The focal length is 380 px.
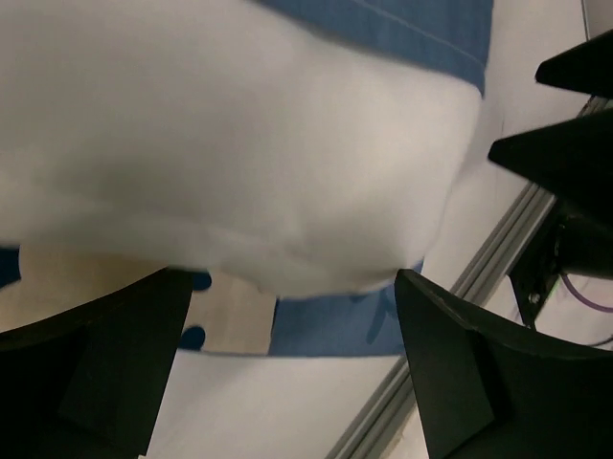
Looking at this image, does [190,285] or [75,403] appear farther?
[190,285]

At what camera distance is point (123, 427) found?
0.097 metres

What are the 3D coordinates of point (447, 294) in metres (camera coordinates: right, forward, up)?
(0.041, 0.110, -0.019)

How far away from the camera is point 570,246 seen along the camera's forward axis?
400 millimetres

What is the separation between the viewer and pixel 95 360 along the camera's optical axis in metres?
0.084

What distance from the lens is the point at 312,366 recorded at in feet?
0.781

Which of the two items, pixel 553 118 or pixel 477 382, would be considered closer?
pixel 477 382

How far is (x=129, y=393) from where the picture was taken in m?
0.100

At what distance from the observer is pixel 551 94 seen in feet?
1.337

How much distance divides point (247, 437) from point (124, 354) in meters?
0.146

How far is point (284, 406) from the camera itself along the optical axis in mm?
227

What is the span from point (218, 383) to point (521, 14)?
41.5 centimetres

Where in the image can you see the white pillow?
(238, 144)

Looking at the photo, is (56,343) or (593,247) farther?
(593,247)

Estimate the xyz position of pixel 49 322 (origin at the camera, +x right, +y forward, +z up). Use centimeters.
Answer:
(-6.1, 8.7, -2.2)

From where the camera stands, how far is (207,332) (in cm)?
19.0

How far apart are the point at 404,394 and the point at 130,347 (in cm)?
24.6

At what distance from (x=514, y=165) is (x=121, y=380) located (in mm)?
200
